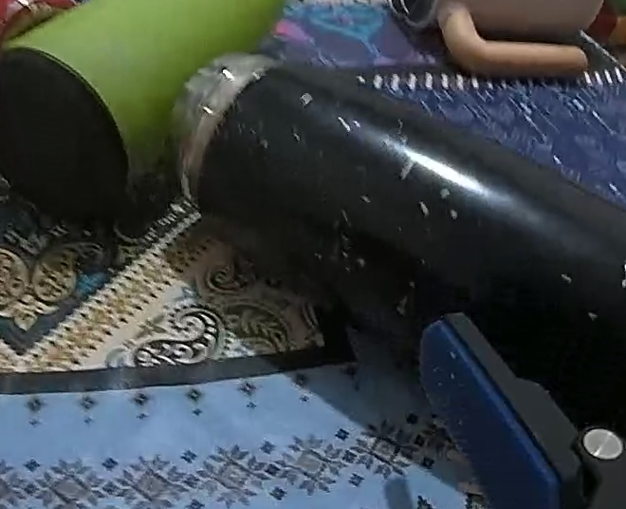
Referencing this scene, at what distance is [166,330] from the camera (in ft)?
0.55

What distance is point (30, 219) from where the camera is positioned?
18.9 cm

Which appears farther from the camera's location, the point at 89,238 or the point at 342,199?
the point at 89,238

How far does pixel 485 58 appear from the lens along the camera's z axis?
300mm

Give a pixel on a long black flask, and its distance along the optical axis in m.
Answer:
(468, 226), 0.132 m

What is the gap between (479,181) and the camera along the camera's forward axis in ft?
0.44

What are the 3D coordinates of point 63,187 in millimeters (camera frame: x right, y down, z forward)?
(-83, -21, 181)

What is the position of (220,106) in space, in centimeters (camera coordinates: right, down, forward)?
(-2.6, -4.1, 15.9)

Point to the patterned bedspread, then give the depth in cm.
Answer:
(88, 454), 13.5 cm

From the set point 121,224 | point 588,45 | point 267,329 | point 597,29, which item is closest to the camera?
point 267,329

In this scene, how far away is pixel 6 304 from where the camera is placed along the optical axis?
163 millimetres

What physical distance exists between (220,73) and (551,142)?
0.594 ft

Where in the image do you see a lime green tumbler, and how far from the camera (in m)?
(136, 55), 0.173 m

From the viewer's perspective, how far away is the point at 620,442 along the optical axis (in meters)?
0.08

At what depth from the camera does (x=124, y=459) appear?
0.14m

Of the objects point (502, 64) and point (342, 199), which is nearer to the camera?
point (342, 199)

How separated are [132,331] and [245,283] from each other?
0.04 metres

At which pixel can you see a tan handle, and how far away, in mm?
[511, 54], 302 mm

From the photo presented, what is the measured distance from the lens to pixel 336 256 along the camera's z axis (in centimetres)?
14.6

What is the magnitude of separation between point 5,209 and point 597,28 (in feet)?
2.71
